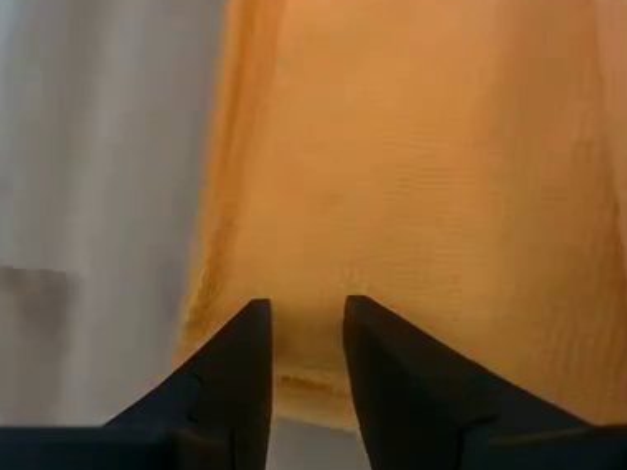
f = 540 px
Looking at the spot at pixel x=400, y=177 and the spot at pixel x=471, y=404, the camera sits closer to the spot at pixel x=471, y=404.
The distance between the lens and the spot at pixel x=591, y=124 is 0.112 metres.
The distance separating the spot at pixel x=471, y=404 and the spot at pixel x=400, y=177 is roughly 0.061 metres.
